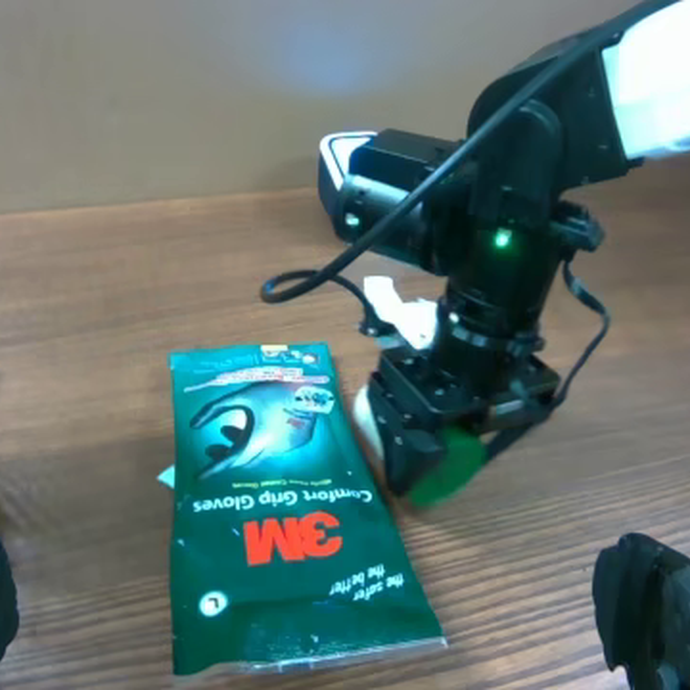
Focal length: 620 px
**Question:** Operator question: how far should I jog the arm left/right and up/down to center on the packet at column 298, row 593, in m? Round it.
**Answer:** left 0.01 m, then down 0.19 m

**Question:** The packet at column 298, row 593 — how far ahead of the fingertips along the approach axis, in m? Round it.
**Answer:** 0.17 m

